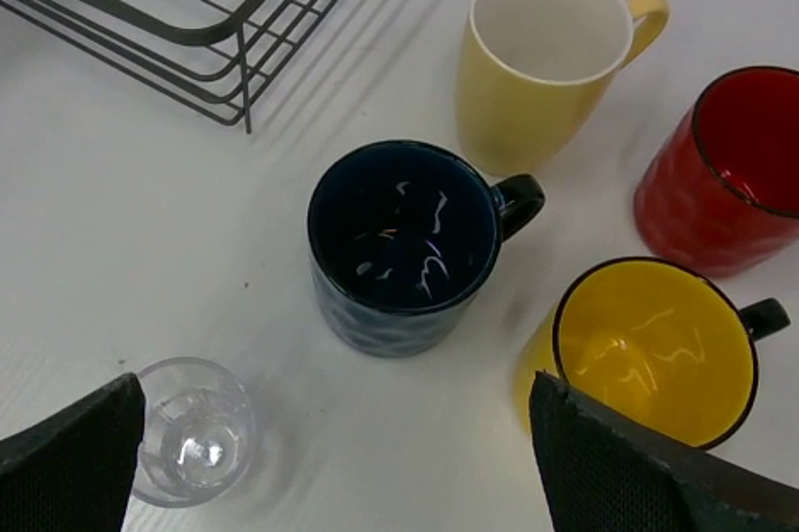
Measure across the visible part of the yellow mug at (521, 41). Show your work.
Real size: about 8.1 cm
Opposite edges: (473, 0), (596, 105)
Size in the image = sqrt((596 - 473)^2 + (105 - 0)^2) = 162 px
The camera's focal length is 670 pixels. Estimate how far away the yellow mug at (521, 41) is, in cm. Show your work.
Distance from the camera = focal length * real size / size in the image = 670 * 8.1 / 162 = 33.5 cm
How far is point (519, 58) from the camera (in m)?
0.37
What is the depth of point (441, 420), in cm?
35.3
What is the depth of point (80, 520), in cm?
11.3
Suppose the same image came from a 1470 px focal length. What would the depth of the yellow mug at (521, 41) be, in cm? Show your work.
Distance from the camera = focal length * real size / size in the image = 1470 * 8.1 / 162 = 73.5 cm
